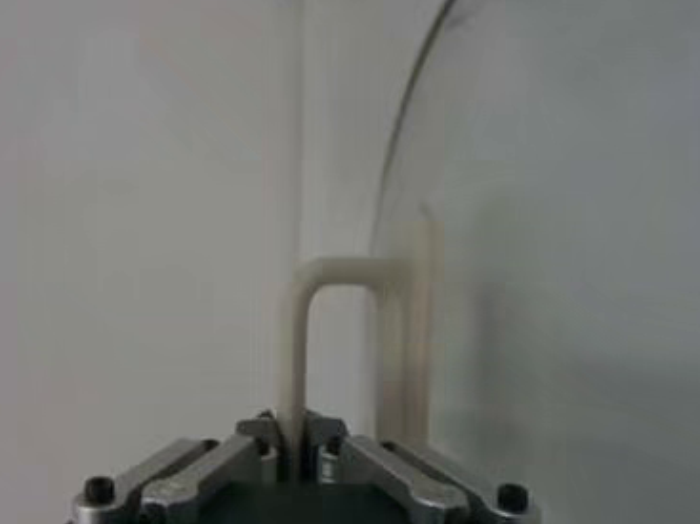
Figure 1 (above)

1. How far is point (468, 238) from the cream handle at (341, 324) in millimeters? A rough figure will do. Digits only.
159
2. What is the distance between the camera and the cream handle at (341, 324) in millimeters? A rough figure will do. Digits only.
406
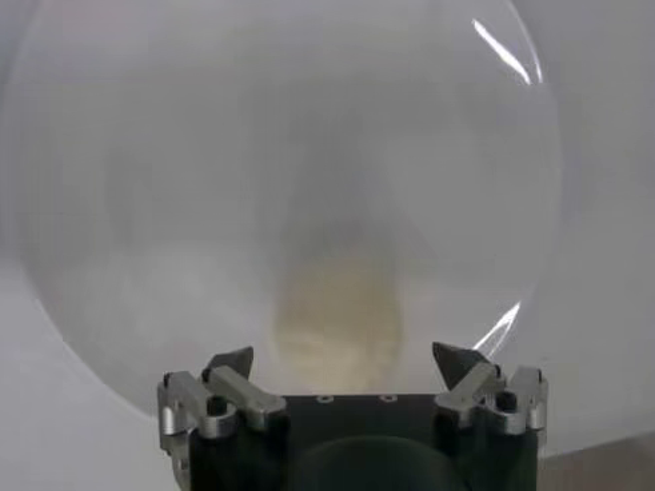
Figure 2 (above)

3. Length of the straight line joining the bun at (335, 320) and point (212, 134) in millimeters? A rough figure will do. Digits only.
133
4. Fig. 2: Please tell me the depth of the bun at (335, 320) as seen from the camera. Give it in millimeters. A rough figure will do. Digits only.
276
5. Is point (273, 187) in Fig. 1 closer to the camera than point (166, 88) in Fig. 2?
nope
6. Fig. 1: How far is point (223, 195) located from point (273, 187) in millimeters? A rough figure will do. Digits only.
44
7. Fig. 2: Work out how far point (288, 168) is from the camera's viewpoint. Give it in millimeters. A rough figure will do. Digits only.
258
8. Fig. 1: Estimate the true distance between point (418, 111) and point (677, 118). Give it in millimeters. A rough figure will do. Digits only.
156
